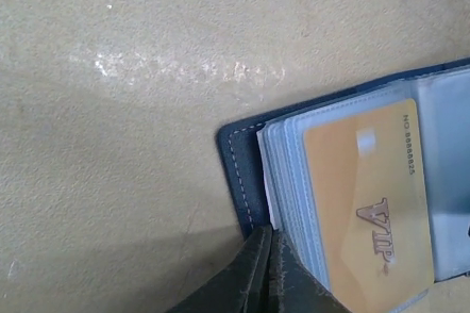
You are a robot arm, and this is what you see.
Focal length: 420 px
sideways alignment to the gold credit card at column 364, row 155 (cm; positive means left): -3.5
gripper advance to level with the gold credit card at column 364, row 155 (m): 0.027
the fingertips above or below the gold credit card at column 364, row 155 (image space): below
